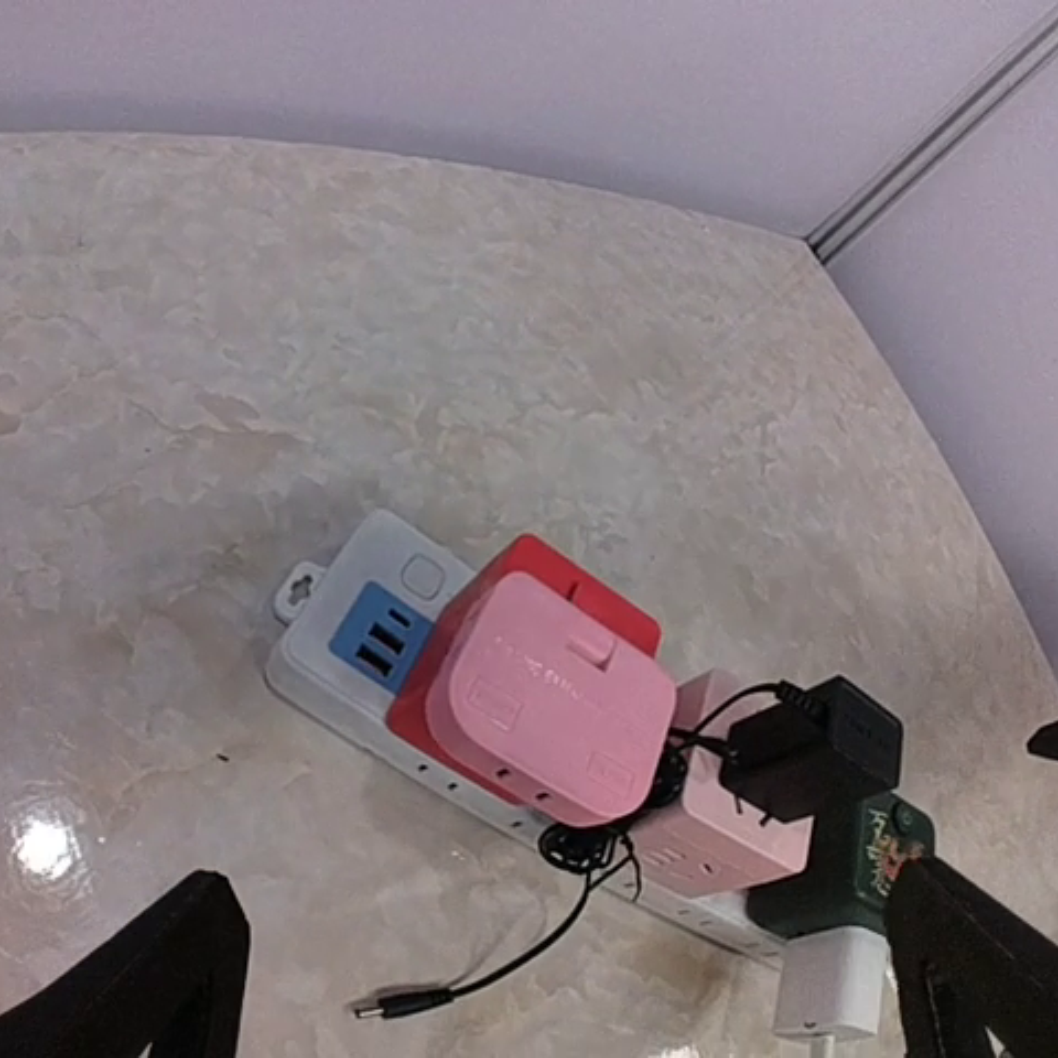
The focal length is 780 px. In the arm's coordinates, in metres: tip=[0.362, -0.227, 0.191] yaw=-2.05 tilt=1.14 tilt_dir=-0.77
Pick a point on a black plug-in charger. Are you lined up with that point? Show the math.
Black plug-in charger: pixel (823, 748)
Going straight down, the gripper lands at: (273, 954)
Offset right in the picture ≈ 0.119 m
Offset up in the picture ≈ 0.054 m
Picture right, in the arm's axes = (cos(yaw), sin(yaw)) = (cos(-2.05), sin(-2.05)) = (-0.461, -0.887)
Picture up, in the arm's axes = (-sin(yaw), cos(yaw)) = (0.887, -0.461)
Move = offset right × picture right + offset up × picture up = 0.119 × (-0.461, -0.887) + 0.054 × (0.887, -0.461) = (-0.007, -0.130) m
New position = tip + move = (0.362, -0.227) + (-0.007, -0.130) = (0.355, -0.357) m
Length of the move = √((-0.007)² + (-0.130)²) = 0.130 m
Lined up (within 0.02 m)? 0.130 ≥ 0.02, so no
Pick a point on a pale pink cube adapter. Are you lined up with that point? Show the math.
Pale pink cube adapter: pixel (547, 706)
Going straight down, the gripper lands at: (273, 954)
Offset right in the picture ≈ 0.043 m
Offset up in the picture ≈ 0.065 m
Picture right, in the arm's axes = (cos(yaw), sin(yaw)) = (cos(-2.05), sin(-2.05)) = (-0.461, -0.887)
Picture up, in the arm's axes = (-sin(yaw), cos(yaw)) = (0.887, -0.461)
Move = offset right × picture right + offset up × picture up = 0.043 × (-0.461, -0.887) + 0.065 × (0.887, -0.461) = (0.038, -0.068) m
New position = tip + move = (0.362, -0.227) + (0.038, -0.068) = (0.400, -0.295) m
Length of the move = √(0.038² + (-0.068)²) = 0.078 m
Lined up (within 0.02 m)? 0.078 ≥ 0.02, so no
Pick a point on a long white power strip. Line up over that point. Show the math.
Long white power strip: pixel (386, 552)
Going straight down, the gripper lands at: (273, 954)
Offset right in the picture ≈ 0.018 m
Offset up in the picture ≈ 0.146 m
Picture right, in the arm's axes = (cos(yaw), sin(yaw)) = (cos(-2.05), sin(-2.05)) = (-0.461, -0.887)
Picture up, in the arm's axes = (-sin(yaw), cos(yaw)) = (0.887, -0.461)
Move = offset right × picture right + offset up × picture up = 0.018 × (-0.461, -0.887) + 0.146 × (0.887, -0.461) = (0.121, -0.083) m
New position = tip + move = (0.362, -0.227) + (0.121, -0.083) = (0.483, -0.310) m
Length of the move = √(0.121² + (-0.083)²) = 0.147 m
Lined up to begin with (within 0.02 m)? 0.147 ≥ 0.02, so no
